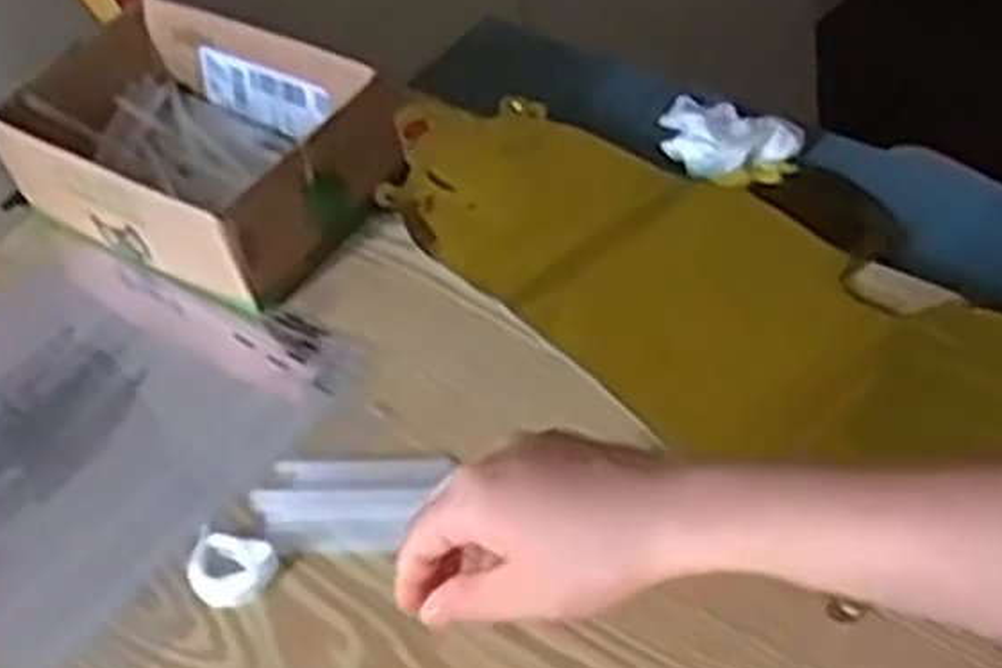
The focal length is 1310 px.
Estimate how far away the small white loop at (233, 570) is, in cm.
54.8
